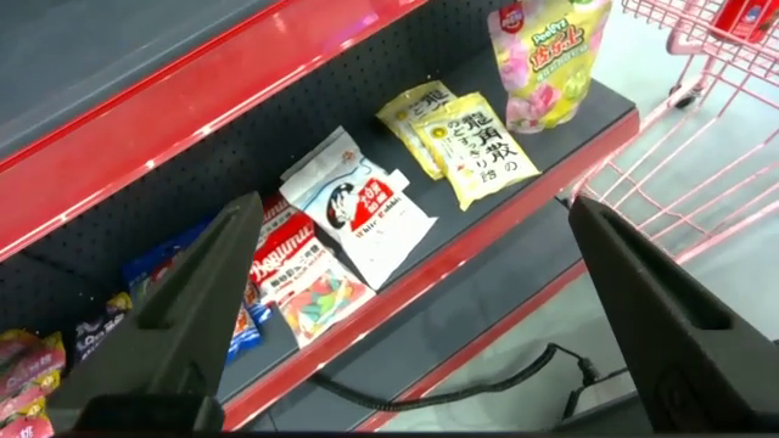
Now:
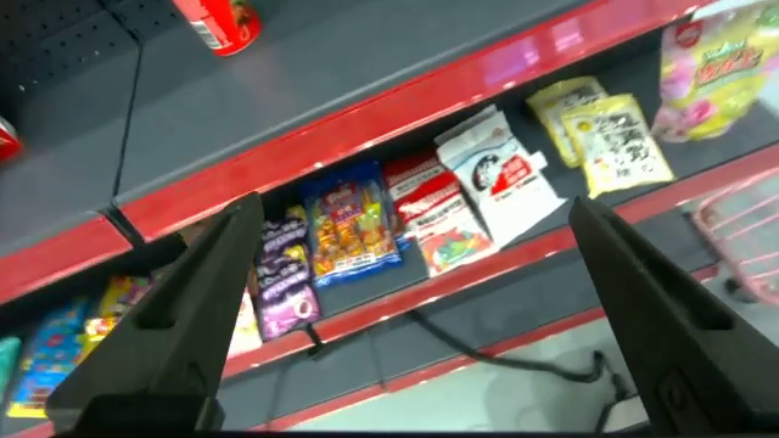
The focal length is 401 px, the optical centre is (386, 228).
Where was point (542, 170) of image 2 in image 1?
[404, 190]
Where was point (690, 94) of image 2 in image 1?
[531, 80]
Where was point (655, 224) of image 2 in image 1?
[536, 221]
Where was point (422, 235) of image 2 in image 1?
[281, 297]
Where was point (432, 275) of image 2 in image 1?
[302, 344]
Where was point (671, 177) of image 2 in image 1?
[536, 170]
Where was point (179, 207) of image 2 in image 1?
out of view
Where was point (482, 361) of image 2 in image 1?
[404, 410]
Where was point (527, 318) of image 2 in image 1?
[439, 348]
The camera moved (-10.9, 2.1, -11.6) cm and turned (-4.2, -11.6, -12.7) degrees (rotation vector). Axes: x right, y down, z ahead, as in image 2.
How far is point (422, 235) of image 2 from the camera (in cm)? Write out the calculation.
In image 1: (281, 297)
Lens distortion: small
With the camera's turn undone = (281, 297) rotated by (4.2, 11.6, 12.7) degrees = (356, 250)
Parallax in x = 356 − 422 = -66 px
Pixels from centre = 356 − 386 = -30 px
Depth = (focal length × move right − pixels from centre × move ahead) / parallax = (401 × (-10.9) − (-30) × (-11.6)) / (-66) = (-4370.9 − 348) / (-66) = -4718.9 / (-66) = 71.5 cm
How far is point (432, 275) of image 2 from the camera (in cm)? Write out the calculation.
In image 1: (302, 344)
Lens distortion: small
With the camera's turn undone = (302, 344) rotated by (4.2, 11.6, 12.7) degrees = (365, 299)
Parallax in x = 365 − 432 = -67 px
Pixels from centre = 365 − 386 = -21 px
Depth = (focal length × move right − pixels from centre × move ahead) / parallax = (401 × (-10.9) − (-21) × (-11.6)) / (-67) = (-4370.9 − 243.6) / (-67) = -4614.5 / (-67) = 68.9 cm
